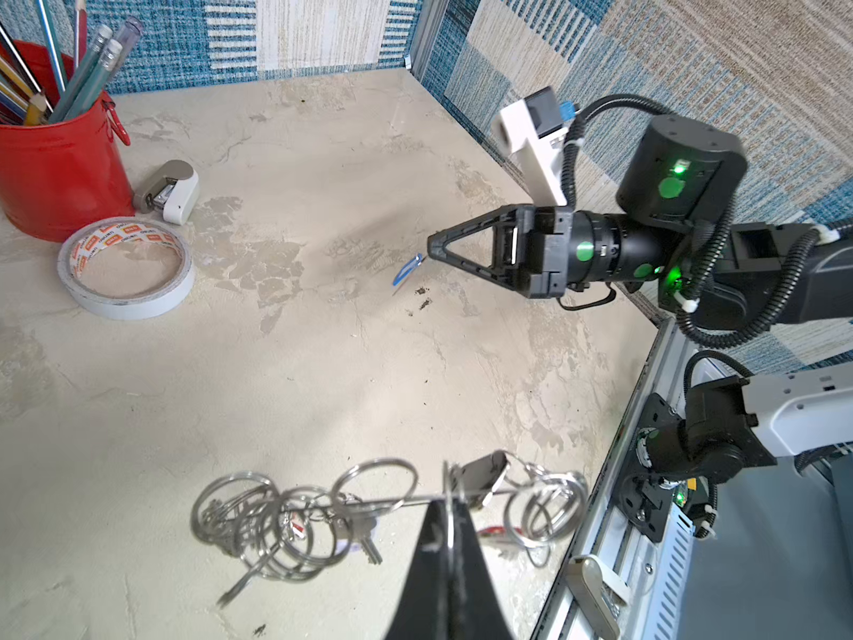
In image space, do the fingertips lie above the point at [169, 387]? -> No
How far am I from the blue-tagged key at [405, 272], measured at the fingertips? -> Roughly 377mm
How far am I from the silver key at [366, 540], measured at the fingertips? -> Roughly 262mm
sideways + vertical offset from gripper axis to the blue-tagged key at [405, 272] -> Left: 45mm; down: 77mm
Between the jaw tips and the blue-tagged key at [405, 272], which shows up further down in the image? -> The jaw tips
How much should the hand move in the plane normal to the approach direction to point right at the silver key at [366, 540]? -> Left: 65mm; down: 217mm
